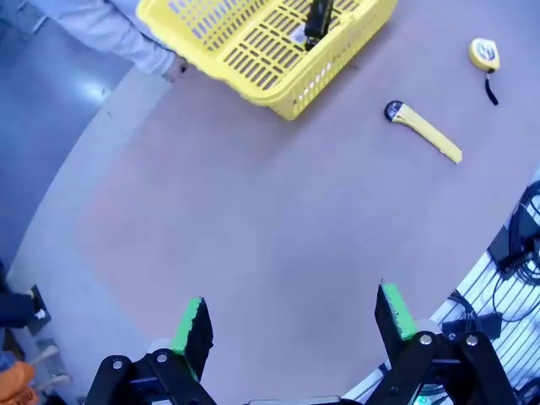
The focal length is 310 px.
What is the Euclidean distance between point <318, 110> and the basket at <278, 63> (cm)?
About 10.6 centimetres
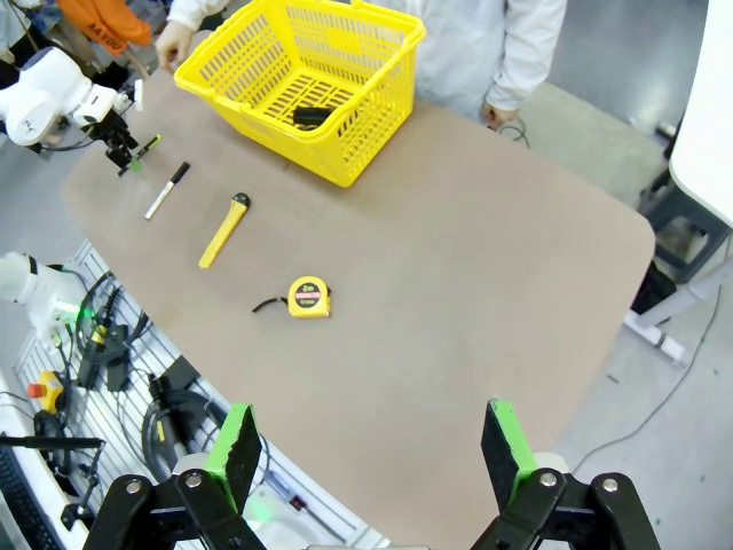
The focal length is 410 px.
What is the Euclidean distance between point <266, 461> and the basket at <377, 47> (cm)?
About 72.6 centimetres
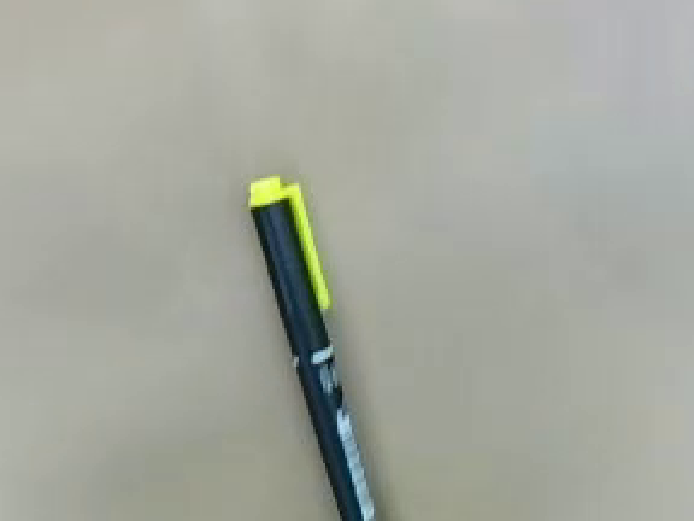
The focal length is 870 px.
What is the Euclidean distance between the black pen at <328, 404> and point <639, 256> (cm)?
About 9.4 centimetres
